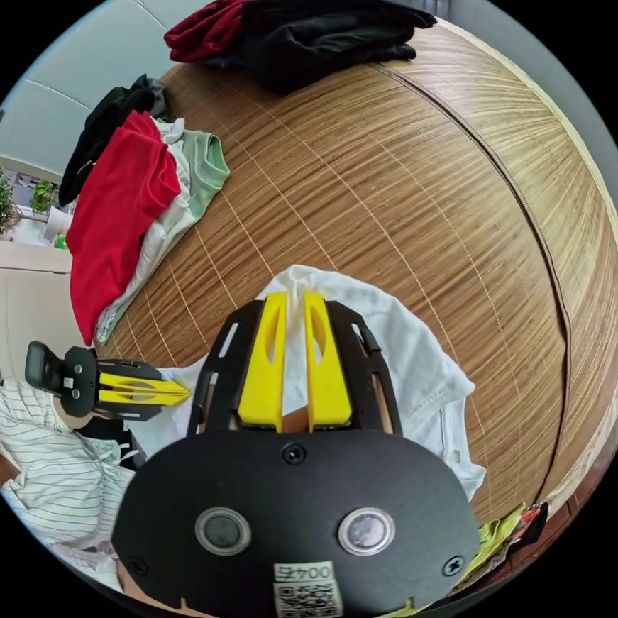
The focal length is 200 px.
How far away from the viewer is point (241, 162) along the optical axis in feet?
0.67

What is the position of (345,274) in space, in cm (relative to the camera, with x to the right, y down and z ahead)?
(3.5, -3.4, 18.8)

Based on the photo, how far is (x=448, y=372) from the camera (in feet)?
0.52

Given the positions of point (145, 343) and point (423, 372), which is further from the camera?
point (145, 343)

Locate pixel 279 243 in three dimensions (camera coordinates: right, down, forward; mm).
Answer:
(-31, -68, 198)

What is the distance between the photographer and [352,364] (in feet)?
0.25

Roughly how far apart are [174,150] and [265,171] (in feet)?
0.51

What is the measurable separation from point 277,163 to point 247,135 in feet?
0.27

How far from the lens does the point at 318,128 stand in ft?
0.60

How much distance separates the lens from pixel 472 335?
169 millimetres

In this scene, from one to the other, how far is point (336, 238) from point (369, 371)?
0.15 meters

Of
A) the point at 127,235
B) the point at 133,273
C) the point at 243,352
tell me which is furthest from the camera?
the point at 133,273

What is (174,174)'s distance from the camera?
157mm

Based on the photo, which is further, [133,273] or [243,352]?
[133,273]

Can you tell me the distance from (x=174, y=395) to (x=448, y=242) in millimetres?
366

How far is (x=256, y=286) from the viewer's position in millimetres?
205

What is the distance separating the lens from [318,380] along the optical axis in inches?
2.80

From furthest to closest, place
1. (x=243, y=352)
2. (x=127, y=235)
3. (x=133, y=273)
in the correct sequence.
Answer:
(x=133, y=273), (x=127, y=235), (x=243, y=352)

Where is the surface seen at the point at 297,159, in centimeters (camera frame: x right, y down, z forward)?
(-1.1, -17.3, 19.0)

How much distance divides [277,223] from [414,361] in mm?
198

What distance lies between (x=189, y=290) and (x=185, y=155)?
19.8 centimetres

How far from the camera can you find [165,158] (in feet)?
0.50

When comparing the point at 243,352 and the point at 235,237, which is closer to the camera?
the point at 243,352
